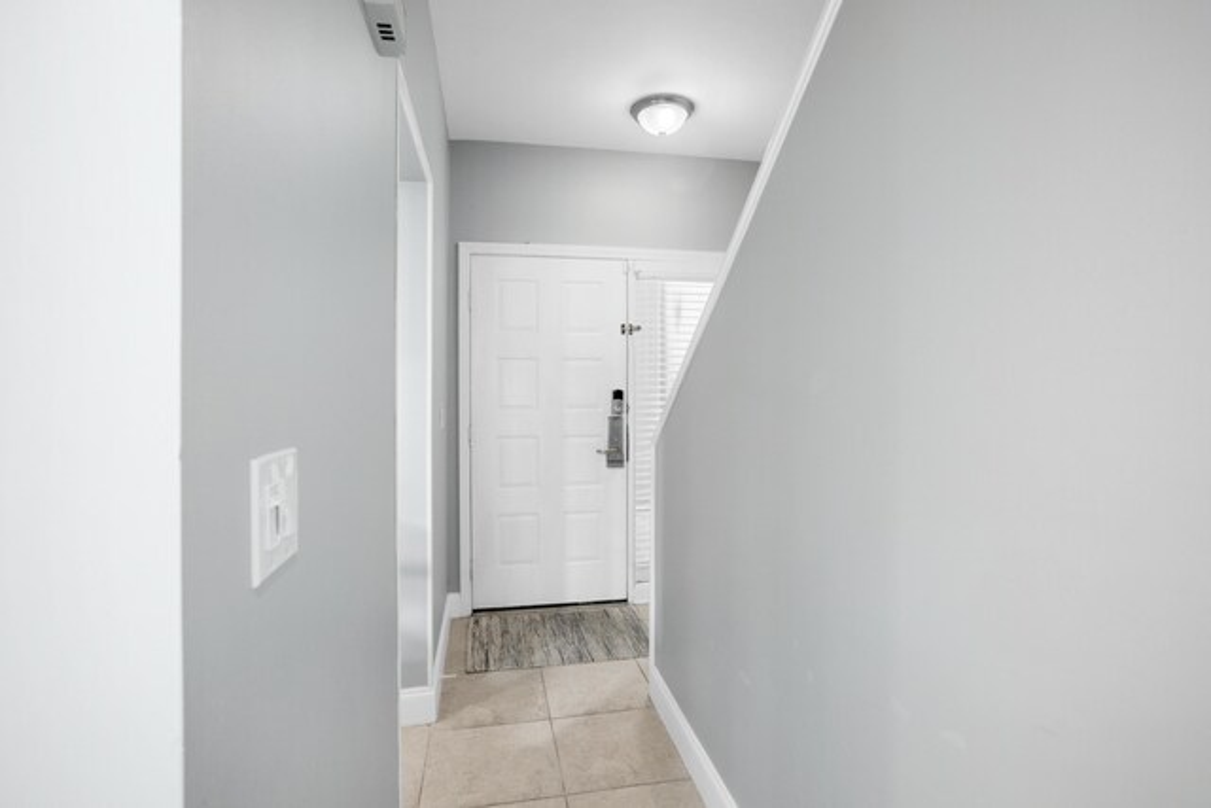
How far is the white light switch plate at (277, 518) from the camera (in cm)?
70.8
